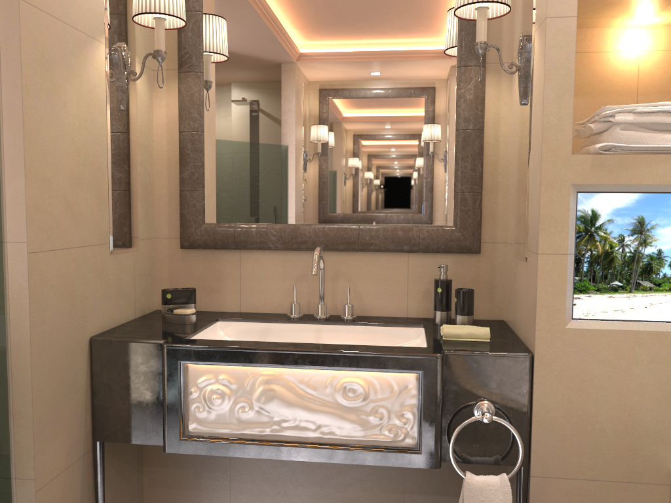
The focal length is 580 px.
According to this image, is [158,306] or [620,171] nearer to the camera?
[620,171]

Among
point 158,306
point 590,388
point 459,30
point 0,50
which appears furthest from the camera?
point 158,306

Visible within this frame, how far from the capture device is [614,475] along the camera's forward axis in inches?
64.4

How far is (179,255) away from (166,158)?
14.8 inches

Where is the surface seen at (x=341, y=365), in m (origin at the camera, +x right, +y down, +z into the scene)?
(0.02, 0.32, 1.65)

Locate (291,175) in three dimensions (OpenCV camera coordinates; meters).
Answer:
(-0.16, -0.28, 2.16)

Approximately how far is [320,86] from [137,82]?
0.66 meters

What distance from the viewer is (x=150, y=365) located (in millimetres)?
1774

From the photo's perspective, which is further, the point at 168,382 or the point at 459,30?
the point at 459,30

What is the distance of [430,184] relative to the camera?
2.10 m

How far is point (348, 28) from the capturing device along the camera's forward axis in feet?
6.88

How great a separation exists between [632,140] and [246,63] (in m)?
1.33

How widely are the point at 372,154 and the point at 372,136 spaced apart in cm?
7

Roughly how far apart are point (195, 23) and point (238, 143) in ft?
1.52

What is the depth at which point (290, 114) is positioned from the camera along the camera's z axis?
7.03 feet

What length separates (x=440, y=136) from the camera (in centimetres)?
208

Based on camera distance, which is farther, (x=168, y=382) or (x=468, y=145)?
(x=468, y=145)

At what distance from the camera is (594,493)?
165 cm

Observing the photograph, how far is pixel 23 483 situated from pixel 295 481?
3.01ft

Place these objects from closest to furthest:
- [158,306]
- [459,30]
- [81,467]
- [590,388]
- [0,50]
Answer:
[0,50] < [590,388] < [81,467] < [459,30] < [158,306]

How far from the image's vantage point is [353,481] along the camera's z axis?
209cm

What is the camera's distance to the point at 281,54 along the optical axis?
2132 millimetres

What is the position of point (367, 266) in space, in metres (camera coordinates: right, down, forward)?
(0.12, 0.06, 2.17)
